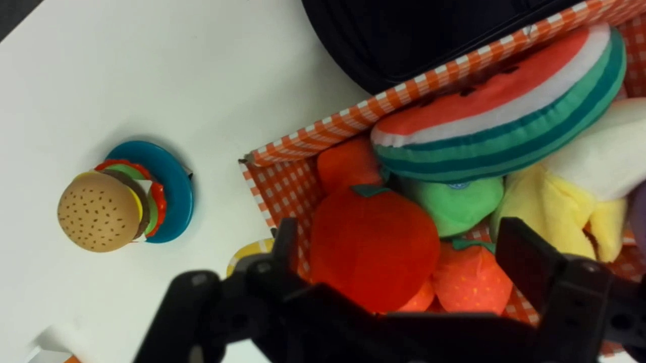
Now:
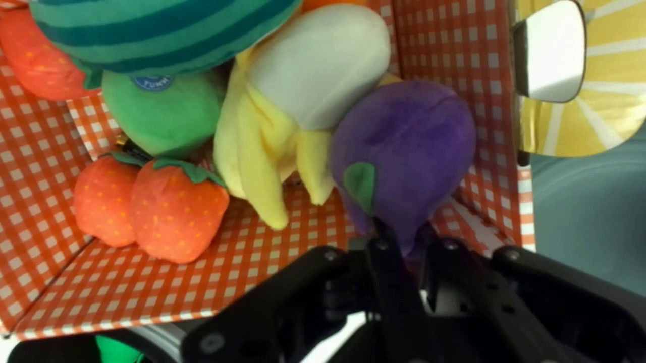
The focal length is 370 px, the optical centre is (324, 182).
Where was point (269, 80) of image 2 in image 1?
[574, 168]
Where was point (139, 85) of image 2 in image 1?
[451, 186]
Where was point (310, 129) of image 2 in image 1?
[608, 200]
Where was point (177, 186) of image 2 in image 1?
[489, 262]
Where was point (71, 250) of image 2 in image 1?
hidden
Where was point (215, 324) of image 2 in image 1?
on the gripper
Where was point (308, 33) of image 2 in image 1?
[610, 128]
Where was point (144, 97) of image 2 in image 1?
[455, 196]
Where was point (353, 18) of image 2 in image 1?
out of view
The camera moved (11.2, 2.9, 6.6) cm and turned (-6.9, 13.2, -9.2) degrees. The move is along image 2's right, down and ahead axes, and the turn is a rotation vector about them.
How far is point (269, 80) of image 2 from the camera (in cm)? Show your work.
In image 1: (574, 168)
Lens distortion: small
With the camera's turn undone = (574, 168) rotated by (6.9, -13.2, 9.2) degrees = (469, 157)
Disparity in x = 469 − 269 = 200 px
Pixels from centre = 469 − 324 = 145 px
Depth = (focal length × move right − pixels from centre × move ahead) ÷ disparity = (370 × 11.2 − 145 × 6.6) ÷ 200 = (4144 − 957) ÷ 200 = 3187 ÷ 200 = 15.9 cm
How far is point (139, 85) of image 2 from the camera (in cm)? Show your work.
In image 1: (451, 186)
Lens distortion: small
With the camera's turn undone = (451, 186) rotated by (6.9, -13.2, 9.2) degrees = (363, 155)
Disparity in x = 363 − 139 = 224 px
Pixels from centre = 363 − 324 = 39 px
Depth = (focal length × move right − pixels from centre × move ahead) ÷ disparity = (370 × 11.2 − 39 × 6.6) ÷ 224 = (4144 − 257.4) ÷ 224 = 3886.6 ÷ 224 = 17.4 cm
